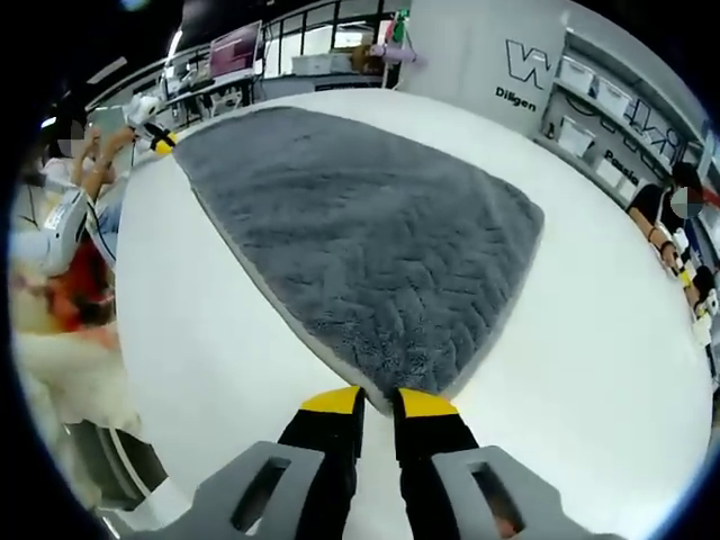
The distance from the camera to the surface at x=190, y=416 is 9 cm.
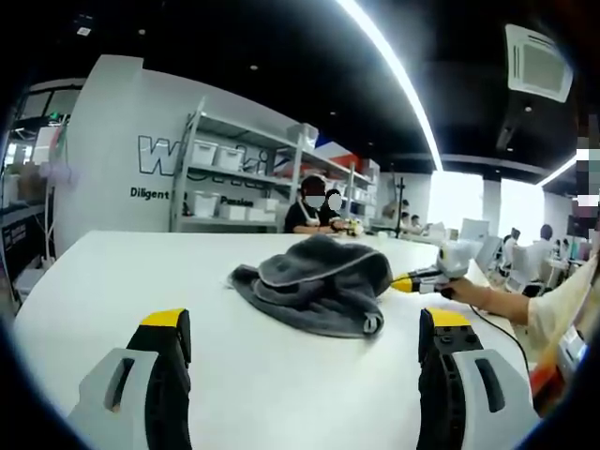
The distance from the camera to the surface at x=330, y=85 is 240 cm.
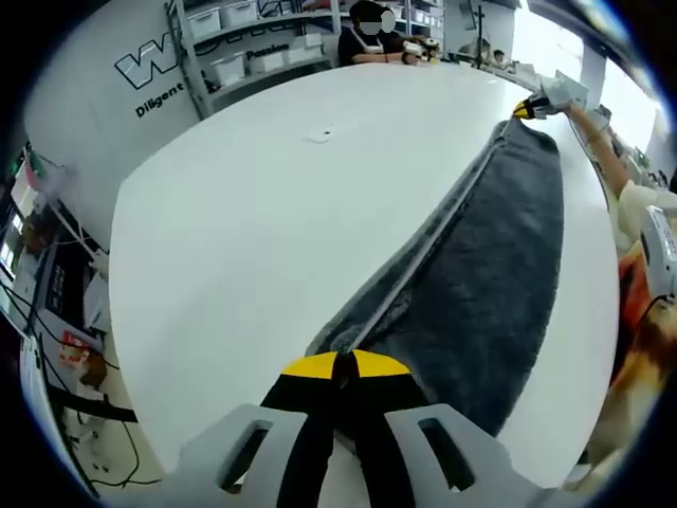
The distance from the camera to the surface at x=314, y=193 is 27 cm.
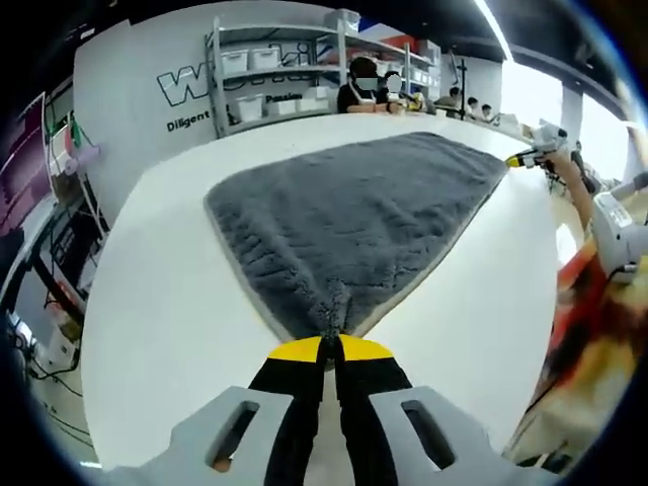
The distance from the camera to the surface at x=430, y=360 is 11 cm.
